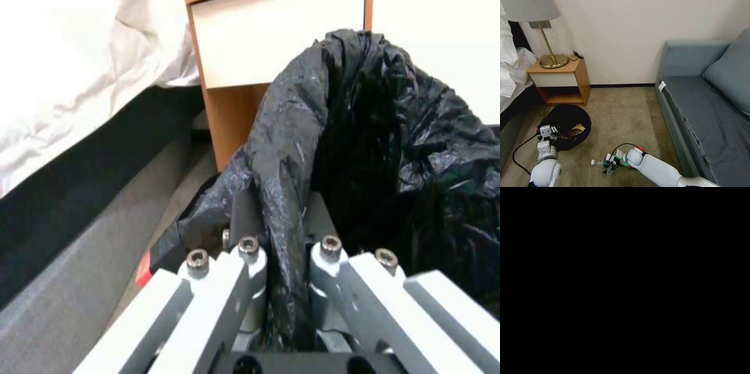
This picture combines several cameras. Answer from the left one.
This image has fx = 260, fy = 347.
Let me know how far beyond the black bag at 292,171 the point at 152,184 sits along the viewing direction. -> roughly 24.9 inches
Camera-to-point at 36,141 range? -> roughly 14.1 inches
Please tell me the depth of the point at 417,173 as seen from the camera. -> roughly 7.1 inches
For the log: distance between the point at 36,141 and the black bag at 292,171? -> roughly 16.1 inches
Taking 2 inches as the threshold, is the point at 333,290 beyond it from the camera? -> yes
